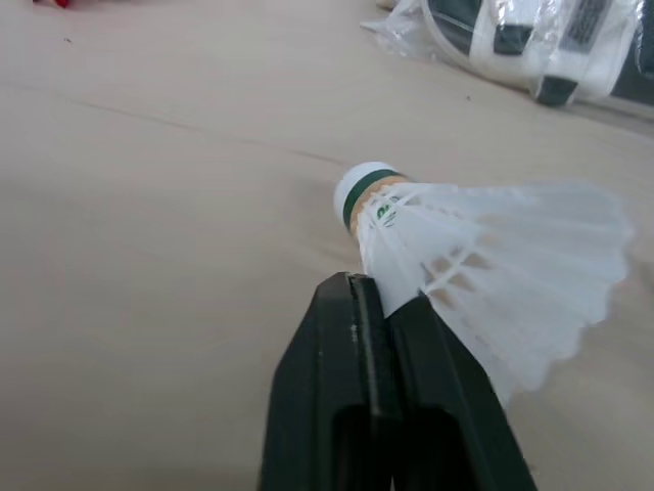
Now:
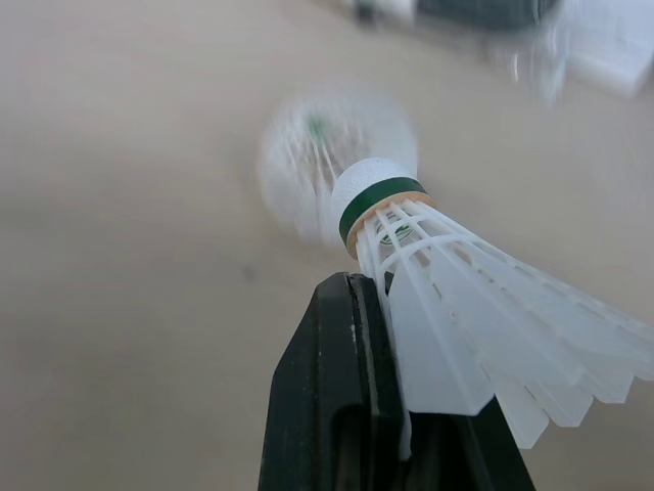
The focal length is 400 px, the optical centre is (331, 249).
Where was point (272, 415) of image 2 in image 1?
on the gripper
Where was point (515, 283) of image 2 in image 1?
moved
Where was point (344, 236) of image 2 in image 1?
moved
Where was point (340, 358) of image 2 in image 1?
on the gripper
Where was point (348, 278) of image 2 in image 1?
on the gripper
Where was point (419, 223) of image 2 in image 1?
moved
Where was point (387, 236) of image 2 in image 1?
moved
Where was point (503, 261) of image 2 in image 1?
moved
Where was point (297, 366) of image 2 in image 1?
on the gripper
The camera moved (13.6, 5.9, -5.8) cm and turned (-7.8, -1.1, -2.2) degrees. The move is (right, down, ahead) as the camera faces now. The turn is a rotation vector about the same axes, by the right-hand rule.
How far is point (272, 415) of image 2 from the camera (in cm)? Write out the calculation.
Match in image 1: it moves with the camera, so can't triangulate
Depth by eye: about 5.9 cm
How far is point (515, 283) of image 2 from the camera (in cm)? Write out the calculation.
Match in image 1: it moved, so can't triangulate
Depth by eye: about 7.8 cm
